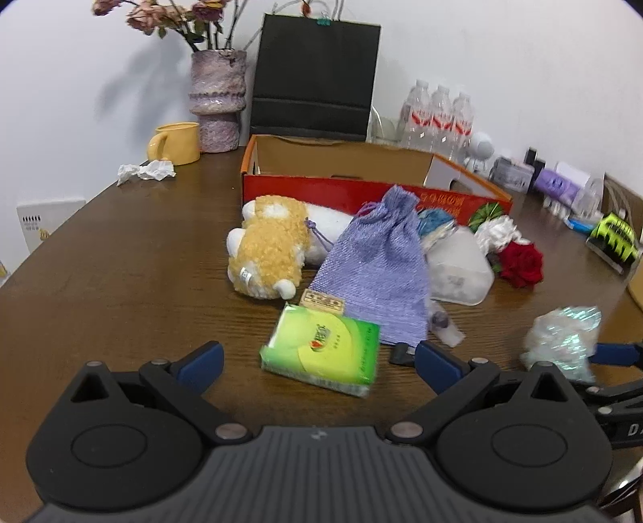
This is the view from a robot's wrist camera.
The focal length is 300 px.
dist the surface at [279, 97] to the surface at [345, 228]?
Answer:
46.0 centimetres
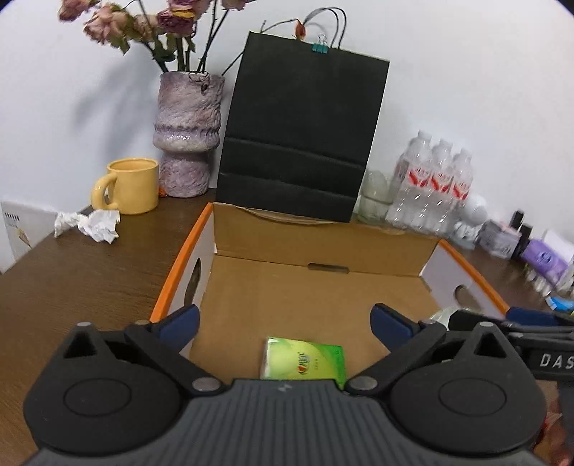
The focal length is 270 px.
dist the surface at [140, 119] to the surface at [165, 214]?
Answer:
29.3 centimetres
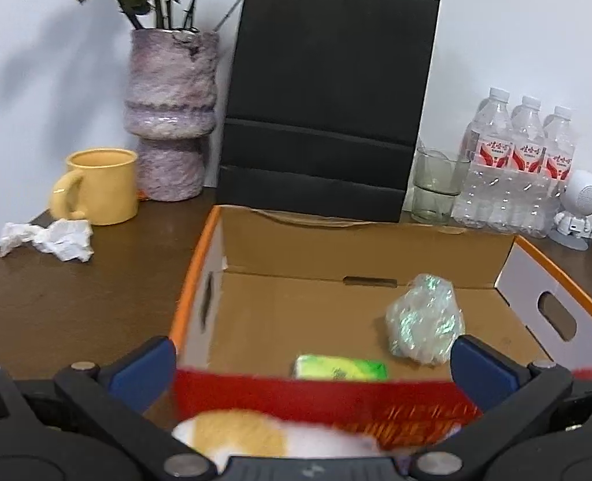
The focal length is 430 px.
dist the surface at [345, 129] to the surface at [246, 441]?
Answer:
44.0 centimetres
